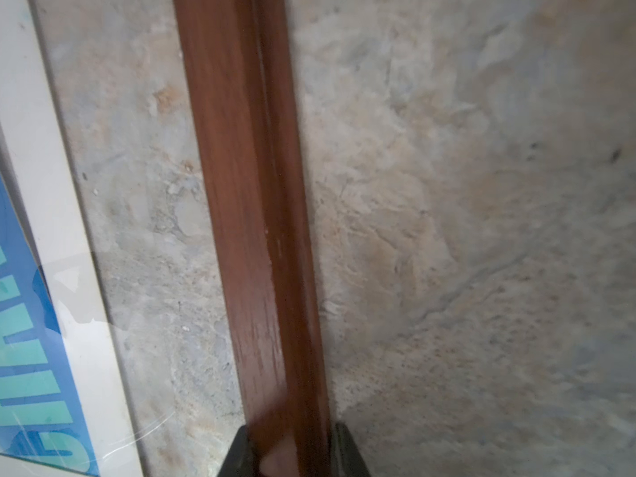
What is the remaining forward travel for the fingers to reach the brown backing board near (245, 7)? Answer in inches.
Projected onto the approach axis, the distance from the fingertips to the brown backing board near (245, 7) comes to 1.3 in.
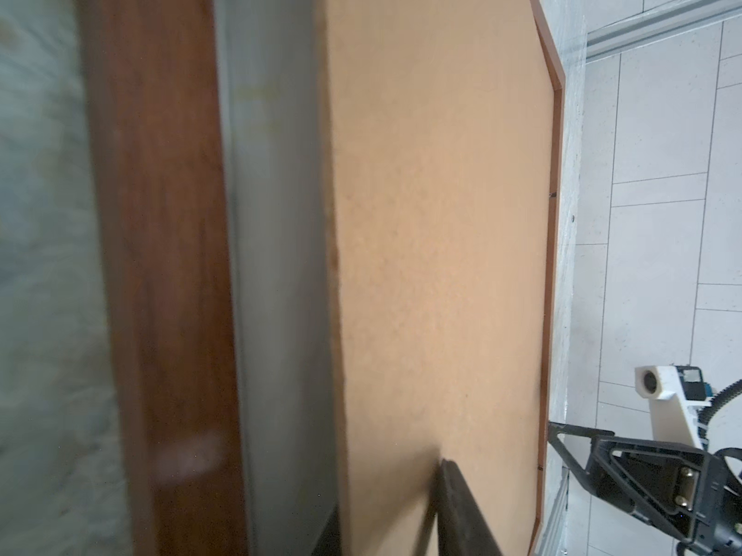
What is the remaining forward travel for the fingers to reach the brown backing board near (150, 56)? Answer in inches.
Projected onto the approach axis, the distance from the fingertips to the brown backing board near (150, 56) comes to 0.4 in.
